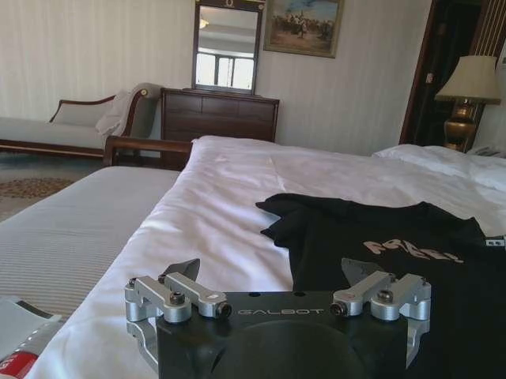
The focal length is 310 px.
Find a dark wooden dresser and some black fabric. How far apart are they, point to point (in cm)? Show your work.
Dark wooden dresser: pixel (194, 114), depth ~ 305.5 cm
Black fabric: pixel (419, 240), depth ~ 59.9 cm
Offset in the image plane ~ 126.6 cm
Depth offset = 305.5 - 59.9 = 245.6 cm
Straight-line distance = sqrt(offset in the image plane**2 + depth offset**2) = sqrt(126.6**2 + 245.6**2) = 276.3 cm
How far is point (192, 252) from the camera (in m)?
0.451
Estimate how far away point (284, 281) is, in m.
0.404
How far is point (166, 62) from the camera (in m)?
3.350
